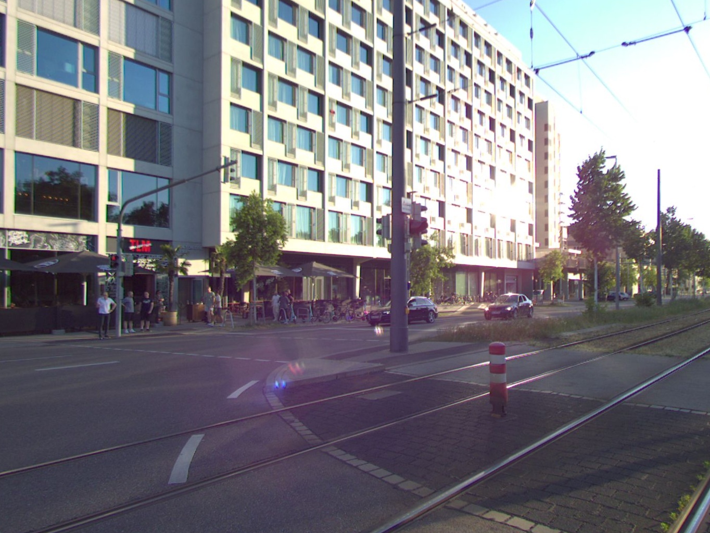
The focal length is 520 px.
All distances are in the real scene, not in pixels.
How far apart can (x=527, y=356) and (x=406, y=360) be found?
2.86 meters

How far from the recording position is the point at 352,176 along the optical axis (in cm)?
4201

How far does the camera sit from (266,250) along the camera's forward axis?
84.6 ft

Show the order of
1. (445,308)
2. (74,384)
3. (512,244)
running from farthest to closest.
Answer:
1. (512,244)
2. (445,308)
3. (74,384)

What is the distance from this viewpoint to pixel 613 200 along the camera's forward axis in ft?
75.1

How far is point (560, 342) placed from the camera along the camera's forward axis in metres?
13.7

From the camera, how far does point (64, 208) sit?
76.6m

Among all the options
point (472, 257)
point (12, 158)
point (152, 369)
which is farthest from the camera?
point (472, 257)

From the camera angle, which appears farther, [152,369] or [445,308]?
[445,308]

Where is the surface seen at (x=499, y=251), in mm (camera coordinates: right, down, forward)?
(17776, -1807, 62530)

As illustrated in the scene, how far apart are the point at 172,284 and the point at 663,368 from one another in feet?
93.8

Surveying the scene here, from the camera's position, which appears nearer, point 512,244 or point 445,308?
point 445,308

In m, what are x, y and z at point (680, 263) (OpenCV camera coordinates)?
(25.20, -0.22, 38.40)

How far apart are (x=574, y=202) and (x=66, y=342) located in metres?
22.4

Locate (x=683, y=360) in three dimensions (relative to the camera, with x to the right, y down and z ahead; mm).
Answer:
(6712, 1858, 10071)

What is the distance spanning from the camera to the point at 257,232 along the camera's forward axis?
2641 cm

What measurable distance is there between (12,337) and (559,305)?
175ft

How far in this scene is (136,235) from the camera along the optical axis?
30.9 m

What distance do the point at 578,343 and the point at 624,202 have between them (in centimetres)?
1235

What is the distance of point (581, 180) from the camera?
955 inches

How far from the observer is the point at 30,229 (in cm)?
2695

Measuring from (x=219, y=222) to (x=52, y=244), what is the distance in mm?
8728

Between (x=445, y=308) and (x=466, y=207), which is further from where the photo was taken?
(x=466, y=207)
